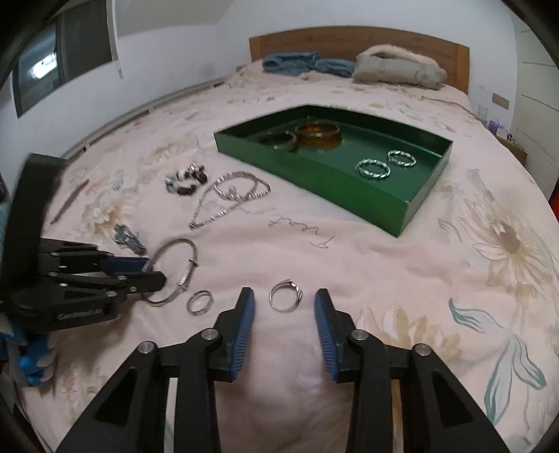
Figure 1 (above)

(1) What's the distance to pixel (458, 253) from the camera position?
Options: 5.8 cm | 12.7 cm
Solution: 12.7 cm
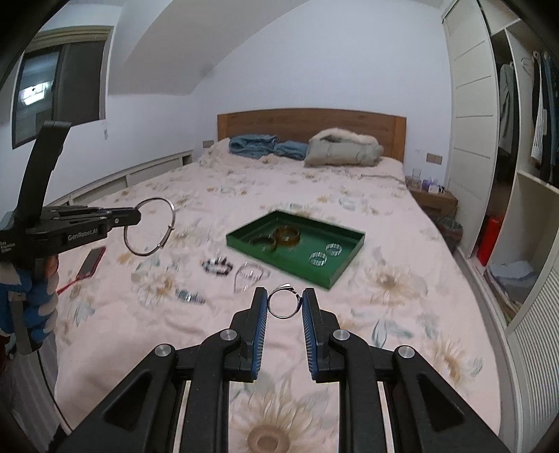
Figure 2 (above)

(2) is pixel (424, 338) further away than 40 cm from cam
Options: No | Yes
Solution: No
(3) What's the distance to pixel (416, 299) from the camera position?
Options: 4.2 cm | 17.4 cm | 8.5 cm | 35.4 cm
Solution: 35.4 cm
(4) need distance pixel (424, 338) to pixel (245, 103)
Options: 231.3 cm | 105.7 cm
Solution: 231.3 cm
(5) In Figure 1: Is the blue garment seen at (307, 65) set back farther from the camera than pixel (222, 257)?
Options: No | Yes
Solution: Yes
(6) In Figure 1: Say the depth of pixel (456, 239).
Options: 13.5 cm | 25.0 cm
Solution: 13.5 cm
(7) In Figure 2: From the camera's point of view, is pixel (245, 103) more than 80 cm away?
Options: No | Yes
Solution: Yes
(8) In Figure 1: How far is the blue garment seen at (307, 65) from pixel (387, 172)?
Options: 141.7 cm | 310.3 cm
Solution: 141.7 cm
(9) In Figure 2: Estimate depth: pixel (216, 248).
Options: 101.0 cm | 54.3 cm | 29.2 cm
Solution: 54.3 cm
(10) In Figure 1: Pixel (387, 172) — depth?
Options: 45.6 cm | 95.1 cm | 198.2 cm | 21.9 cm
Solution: 21.9 cm
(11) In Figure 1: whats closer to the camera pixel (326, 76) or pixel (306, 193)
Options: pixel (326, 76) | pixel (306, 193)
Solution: pixel (306, 193)
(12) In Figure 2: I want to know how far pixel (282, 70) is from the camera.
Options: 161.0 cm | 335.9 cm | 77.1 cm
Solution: 161.0 cm
